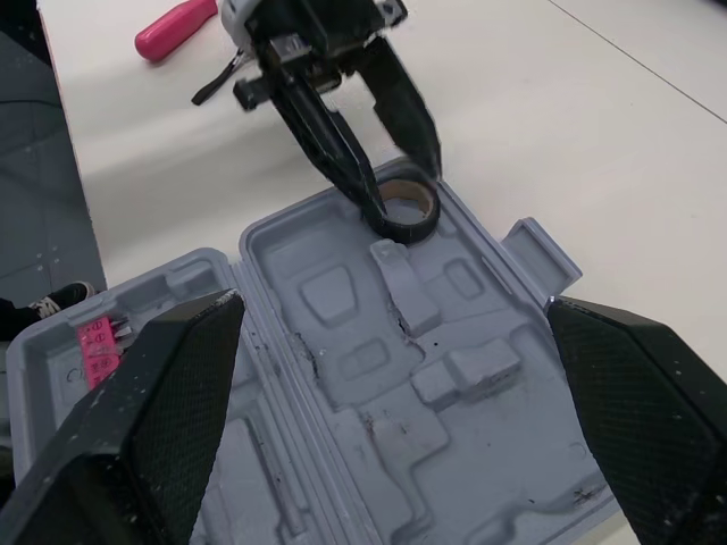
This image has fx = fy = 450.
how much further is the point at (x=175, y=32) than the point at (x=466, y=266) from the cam 13.6 cm
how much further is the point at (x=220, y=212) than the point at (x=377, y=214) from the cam 5.8 cm
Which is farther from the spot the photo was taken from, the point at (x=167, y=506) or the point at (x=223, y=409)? the point at (x=223, y=409)
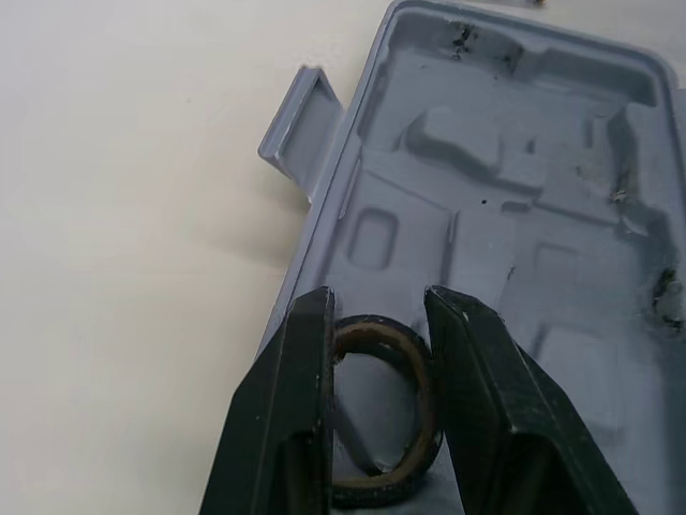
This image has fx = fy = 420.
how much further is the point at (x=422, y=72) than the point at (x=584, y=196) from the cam 2.9 cm
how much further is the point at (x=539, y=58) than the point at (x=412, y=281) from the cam 5.5 cm
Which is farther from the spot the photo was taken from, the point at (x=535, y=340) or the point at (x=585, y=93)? the point at (x=585, y=93)
